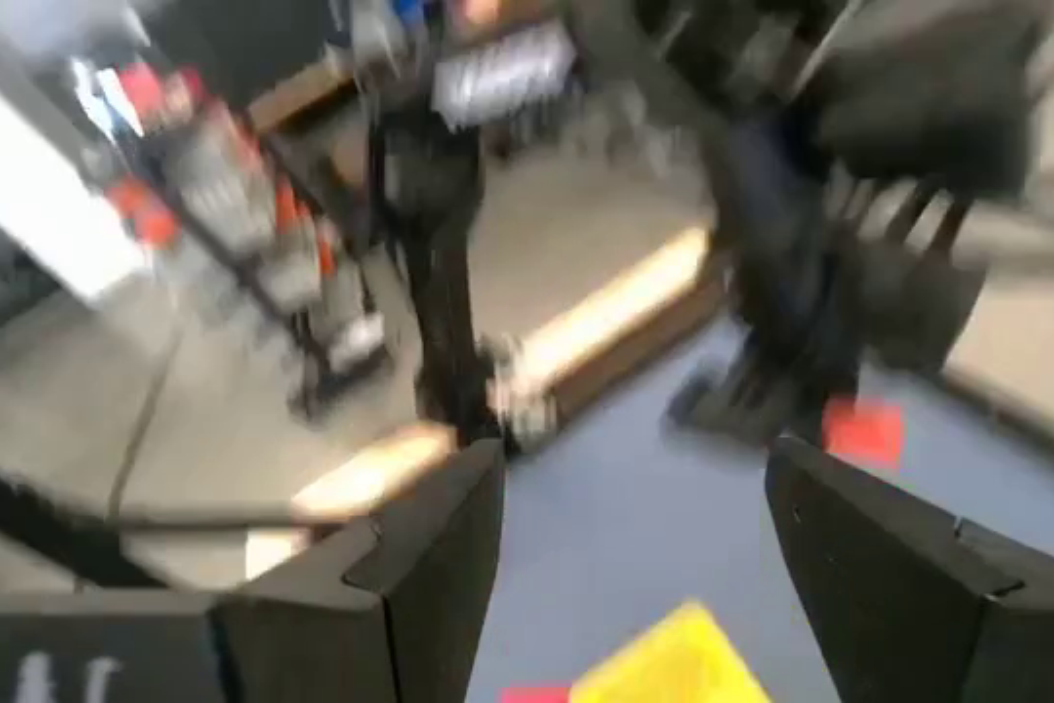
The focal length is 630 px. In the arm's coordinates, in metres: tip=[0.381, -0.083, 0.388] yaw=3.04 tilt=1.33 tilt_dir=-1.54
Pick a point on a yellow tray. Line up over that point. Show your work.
Yellow tray: at (678, 666)
Where the gripper would land: below the image
Error right in the image ≈ -0.106 m
Error up in the image ≈ 0.154 m
Image right, in the arm's axes = (cos(yaw), sin(yaw)) = (cos(3.04), sin(3.04)) = (-0.995, 0.101)
Image up, in the arm's axes = (-sin(yaw), cos(yaw)) = (-0.101, -0.995)
Move = error right * image right + error up * image up = -0.106 * (-0.995, 0.101) + 0.154 * (-0.101, -0.995) = (0.090, -0.164) m
Goal = tip + move = (0.381, -0.083) + (0.090, -0.164) = (0.471, -0.247) m
Distance to move = sqrt(0.090^2 + (-0.164)^2) = 0.187 m
Lined up before moving (within 0.02 m)? 0.187 >= 0.02, so no
